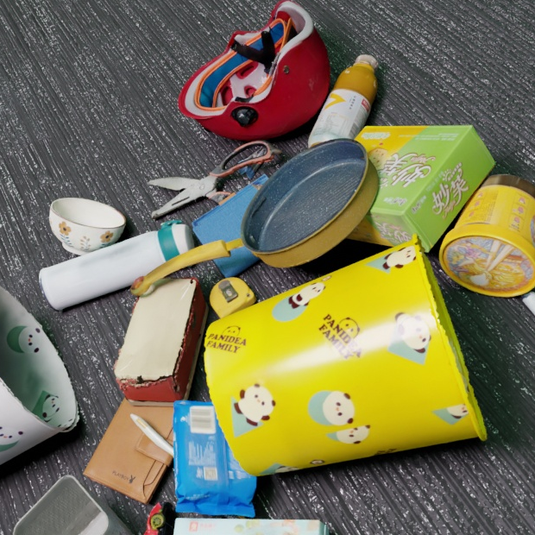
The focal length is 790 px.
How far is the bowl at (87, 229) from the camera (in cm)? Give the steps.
Edge pixels: (49, 222), (126, 222)
Physical size parallel to the image plane ≈ 11.7 cm
Size in pixels = 126 - 49 = 77 px
Depth = focal length × physical size / size in pixels = 790 × 11.7 / 77 = 120.0 cm
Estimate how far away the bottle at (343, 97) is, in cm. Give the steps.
Edge pixels: (368, 54), (327, 141)
Physical size parallel to the image plane ≈ 14.5 cm
Size in pixels = √((368 - 327)² + (141 - 54)²) = 96 px
Depth = focal length × physical size / size in pixels = 790 × 14.5 / 96 = 119.3 cm
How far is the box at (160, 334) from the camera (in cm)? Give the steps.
Edge pixels: (176, 278), (146, 404)
Physical size parallel to the image plane ≈ 16.9 cm
Size in pixels = √((176 - 146)² + (404 - 278)²) = 130 px
Depth = focal length × physical size / size in pixels = 790 × 16.9 / 130 = 102.7 cm
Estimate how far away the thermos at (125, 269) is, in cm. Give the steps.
Edge pixels: (43, 294), (192, 237)
Physical size parallel to the image plane ≈ 23.2 cm
Size in pixels = √((192 - 43)² + (294 - 237)²) = 160 px
Depth = focal length × physical size / size in pixels = 790 × 23.2 / 160 = 114.5 cm
